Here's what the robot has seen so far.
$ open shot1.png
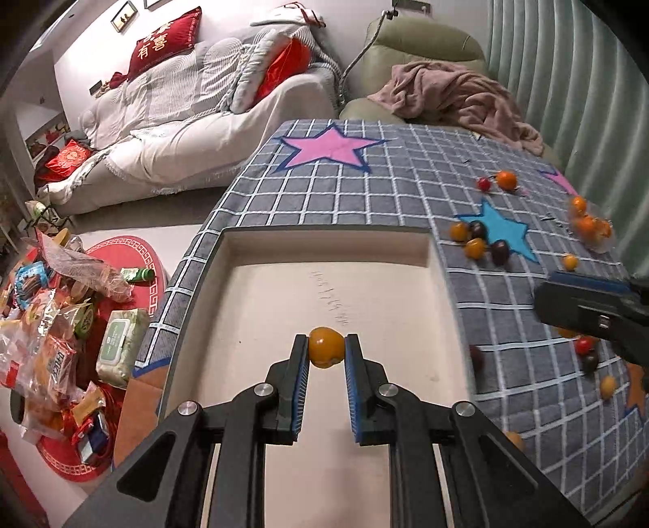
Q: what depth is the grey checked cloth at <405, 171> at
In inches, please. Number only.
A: 13.9
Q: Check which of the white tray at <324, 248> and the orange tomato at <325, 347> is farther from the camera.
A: white tray
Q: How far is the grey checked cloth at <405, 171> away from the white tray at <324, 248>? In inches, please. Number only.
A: 8.5
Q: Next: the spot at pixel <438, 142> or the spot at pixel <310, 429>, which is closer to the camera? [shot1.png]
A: spot at pixel <310, 429>
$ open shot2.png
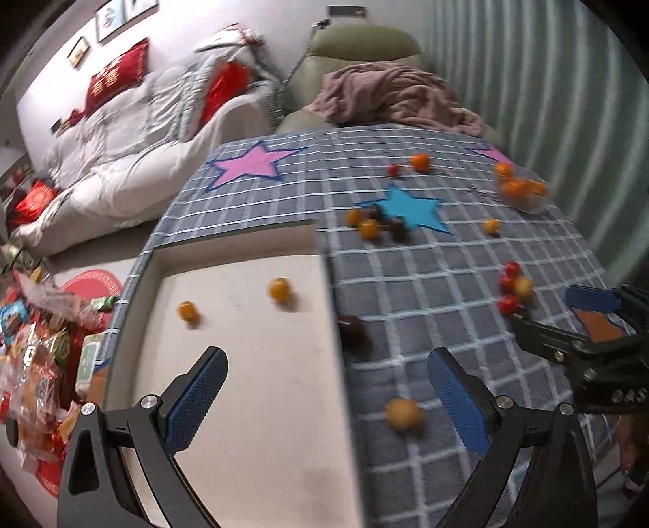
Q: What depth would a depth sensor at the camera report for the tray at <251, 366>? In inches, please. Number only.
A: 7.6
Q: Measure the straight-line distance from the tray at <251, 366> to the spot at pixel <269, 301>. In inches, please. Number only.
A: 2.6
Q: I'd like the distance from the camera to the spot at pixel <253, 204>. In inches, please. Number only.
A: 13.8
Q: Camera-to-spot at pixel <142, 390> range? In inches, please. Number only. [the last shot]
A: 6.7
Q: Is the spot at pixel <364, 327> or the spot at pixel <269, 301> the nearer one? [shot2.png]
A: spot at pixel <364, 327>
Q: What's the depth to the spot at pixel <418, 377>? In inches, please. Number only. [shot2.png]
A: 7.1
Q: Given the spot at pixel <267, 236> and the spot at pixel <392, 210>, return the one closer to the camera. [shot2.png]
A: spot at pixel <267, 236>
